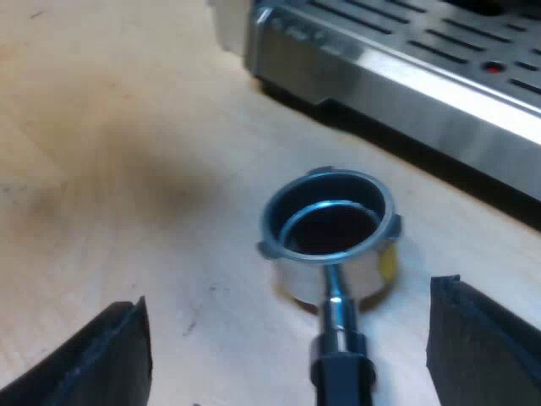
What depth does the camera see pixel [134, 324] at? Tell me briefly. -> In this image, the depth of pixel [134, 324] is roughly 98 mm.
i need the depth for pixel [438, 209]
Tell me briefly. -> Pixel [438, 209] has a depth from the camera of 277 mm.
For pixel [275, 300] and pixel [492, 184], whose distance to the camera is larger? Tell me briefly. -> As for pixel [275, 300] and pixel [492, 184], the farther away is pixel [492, 184].
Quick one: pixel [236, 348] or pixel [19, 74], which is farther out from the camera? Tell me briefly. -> Between pixel [19, 74] and pixel [236, 348], the more distant from the lens is pixel [19, 74].
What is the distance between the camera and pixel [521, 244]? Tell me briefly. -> Seen from the camera, pixel [521, 244] lies at a depth of 256 mm.
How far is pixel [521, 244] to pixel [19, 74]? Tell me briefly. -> The vector from pixel [521, 244] to pixel [19, 74] has a length of 383 mm.
